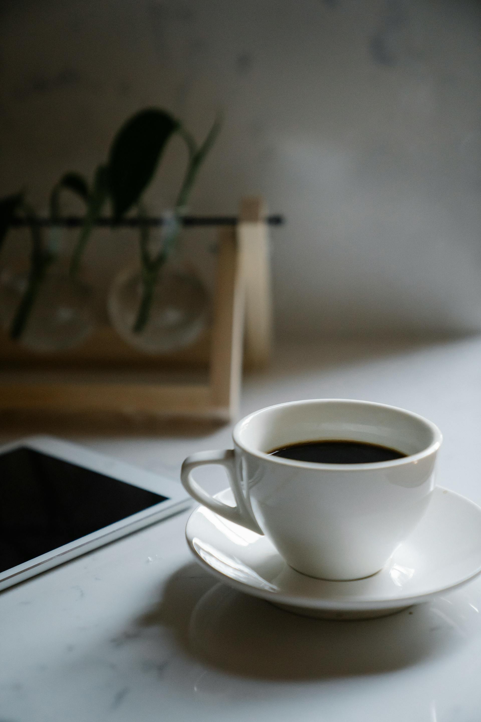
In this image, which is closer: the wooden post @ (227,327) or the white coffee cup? The white coffee cup
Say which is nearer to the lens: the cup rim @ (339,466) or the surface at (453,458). The cup rim @ (339,466)
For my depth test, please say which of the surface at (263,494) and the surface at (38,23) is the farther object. The surface at (38,23)
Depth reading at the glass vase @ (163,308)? 73.9cm
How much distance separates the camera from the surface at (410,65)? 82.7cm
